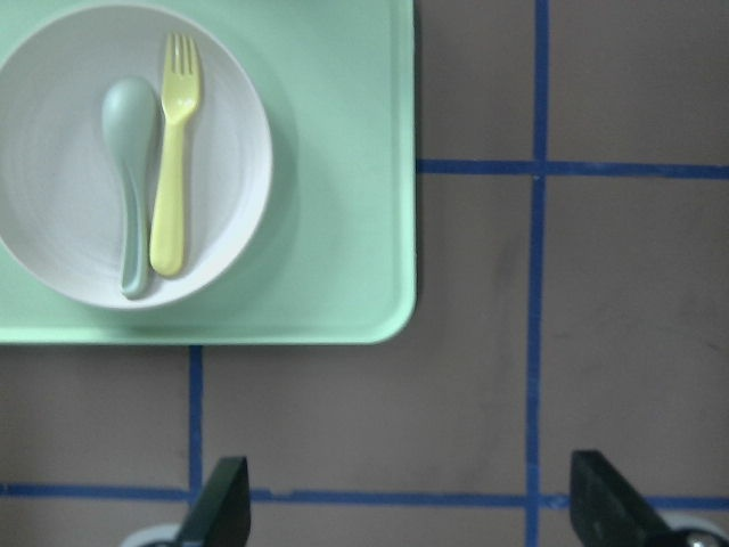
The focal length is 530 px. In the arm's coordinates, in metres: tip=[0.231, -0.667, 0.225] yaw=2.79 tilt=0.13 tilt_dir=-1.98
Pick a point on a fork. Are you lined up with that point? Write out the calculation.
Fork: at (180, 76)
Spot straight below the gripper: (384, 364)
Offset right in the picture ≈ -0.137 m
Offset up in the picture ≈ 0.202 m
Picture right, in the arm's axes = (cos(yaw), sin(yaw)) = (cos(2.79), sin(2.79)) = (-0.939, 0.344)
Picture up, in the arm's axes = (-sin(yaw), cos(yaw)) = (-0.344, -0.939)
Move = offset right · picture right + offset up · picture up = -0.137 · (-0.939, 0.344) + 0.202 · (-0.344, -0.939) = (0.059, -0.237) m
New position = tip + move = (0.231, -0.667) + (0.059, -0.237) = (0.290, -0.904) m
Distance to move = √(0.059² + (-0.237)²) = 0.244 m
Lined up (within 0.02 m)? 0.244 ≥ 0.02, so no
